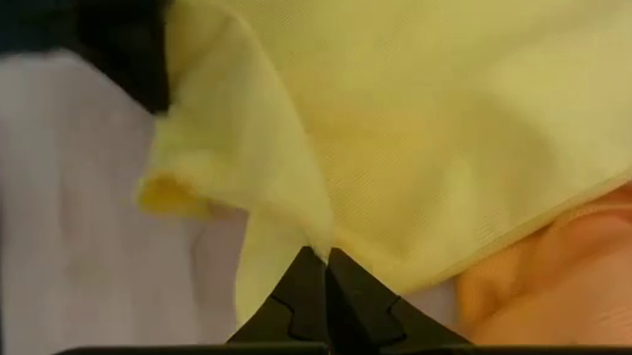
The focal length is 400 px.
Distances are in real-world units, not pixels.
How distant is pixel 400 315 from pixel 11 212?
302 millimetres

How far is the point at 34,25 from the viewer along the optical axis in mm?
135

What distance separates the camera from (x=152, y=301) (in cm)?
23.3

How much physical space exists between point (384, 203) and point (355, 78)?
0.236 feet

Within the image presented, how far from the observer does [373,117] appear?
0.217m

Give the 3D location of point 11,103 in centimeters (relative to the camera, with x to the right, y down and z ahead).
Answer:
(-22.4, -5.5, 27.8)

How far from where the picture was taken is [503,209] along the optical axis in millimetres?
191

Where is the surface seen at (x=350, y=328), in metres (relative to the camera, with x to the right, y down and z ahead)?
(0.006, 0.029, 0.075)

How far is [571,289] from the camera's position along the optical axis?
6.33 inches

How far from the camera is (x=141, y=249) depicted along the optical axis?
0.240 m

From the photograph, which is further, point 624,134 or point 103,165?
point 103,165

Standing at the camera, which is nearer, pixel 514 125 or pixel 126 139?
pixel 514 125

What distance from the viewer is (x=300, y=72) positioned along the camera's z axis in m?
0.228

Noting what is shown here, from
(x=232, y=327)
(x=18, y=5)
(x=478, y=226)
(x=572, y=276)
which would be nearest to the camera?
(x=18, y=5)

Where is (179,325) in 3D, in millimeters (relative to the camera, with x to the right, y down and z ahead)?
(-82, 88, 227)

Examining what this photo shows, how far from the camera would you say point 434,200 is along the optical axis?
0.199 metres

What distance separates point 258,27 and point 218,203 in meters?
0.107

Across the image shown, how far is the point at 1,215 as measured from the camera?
0.265 metres

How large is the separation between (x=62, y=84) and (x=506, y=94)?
0.282 m

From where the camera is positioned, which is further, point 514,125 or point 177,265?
point 177,265

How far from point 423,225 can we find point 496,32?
10.9 centimetres

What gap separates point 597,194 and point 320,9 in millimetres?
169

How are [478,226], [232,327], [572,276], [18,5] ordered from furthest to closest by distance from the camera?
[232,327]
[478,226]
[572,276]
[18,5]
